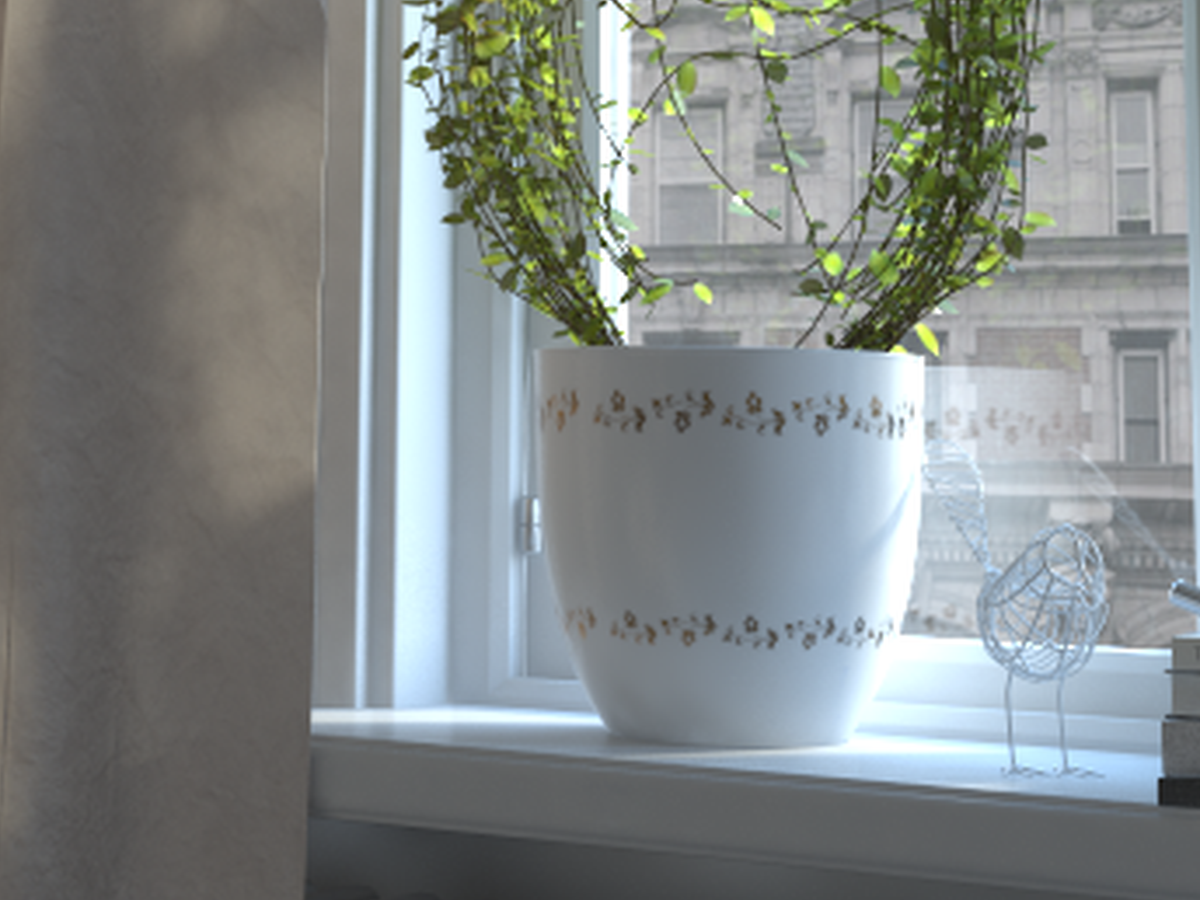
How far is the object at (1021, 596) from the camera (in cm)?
158.3
